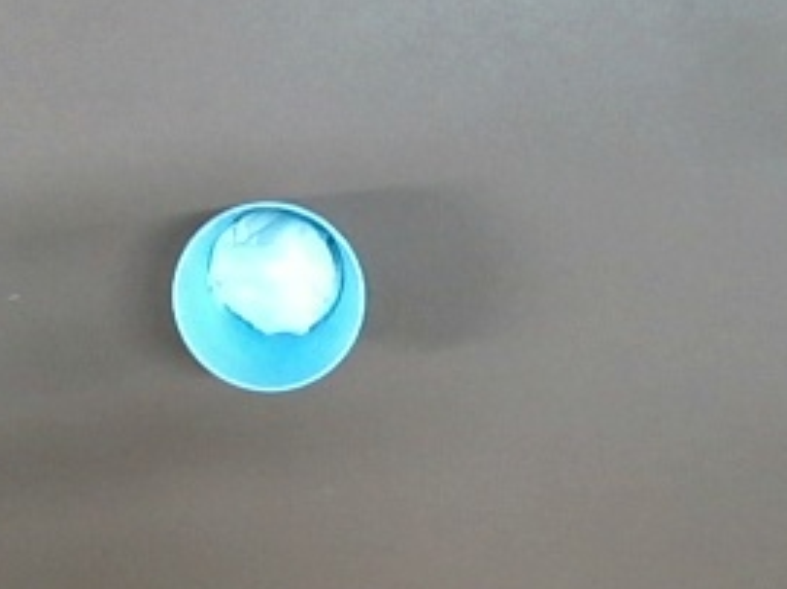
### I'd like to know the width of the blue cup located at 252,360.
roughly 8.6 cm

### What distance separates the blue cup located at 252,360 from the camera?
roughly 50.7 cm

